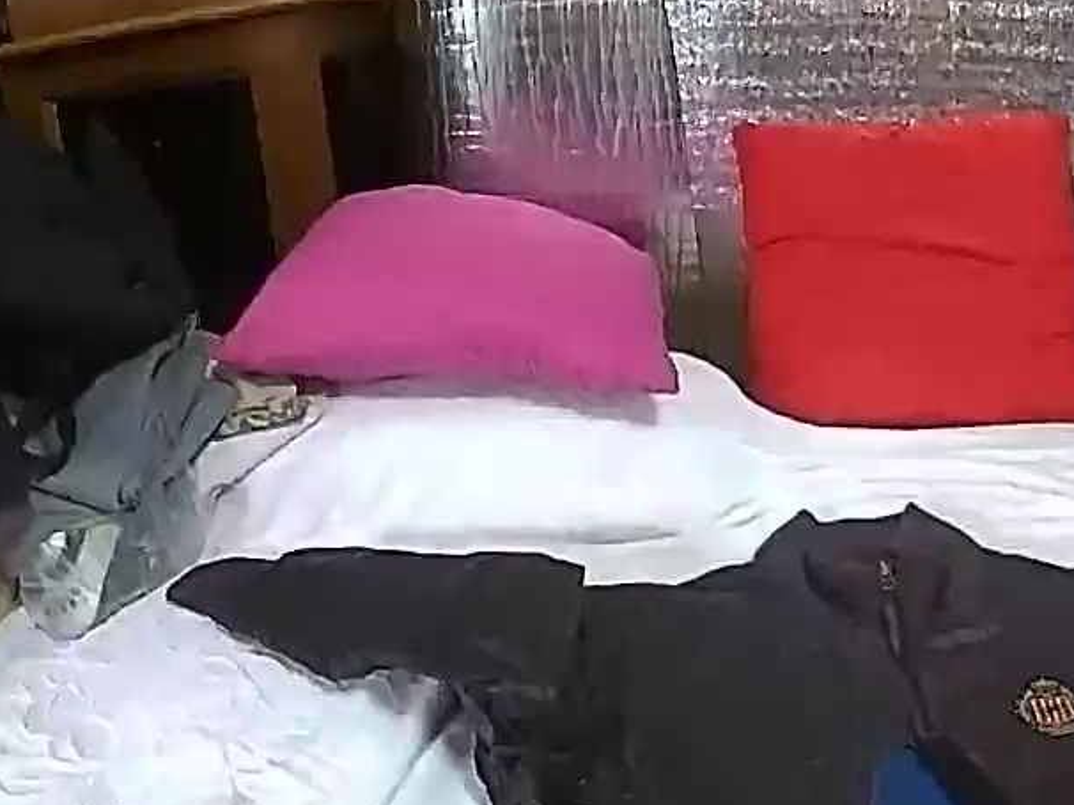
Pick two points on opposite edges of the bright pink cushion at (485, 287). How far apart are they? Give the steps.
Physical span ~ 37.0 cm
Edge pixels: (269, 279), (660, 295)
Apparent span = sqrt((660 - 269)**2 + (295 - 279)**2) = 391 px
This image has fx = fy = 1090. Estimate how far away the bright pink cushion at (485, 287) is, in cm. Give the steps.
Depth = focal length * physical span / apparent span = 1090 * 37.0 / 391 = 103.1 cm
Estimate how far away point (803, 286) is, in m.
1.12
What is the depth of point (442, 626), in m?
0.66
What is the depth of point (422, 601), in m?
0.71
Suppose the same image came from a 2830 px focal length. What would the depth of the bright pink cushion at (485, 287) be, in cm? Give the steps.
Depth = focal length * physical span / apparent span = 2830 * 37.0 / 391 = 267.8 cm
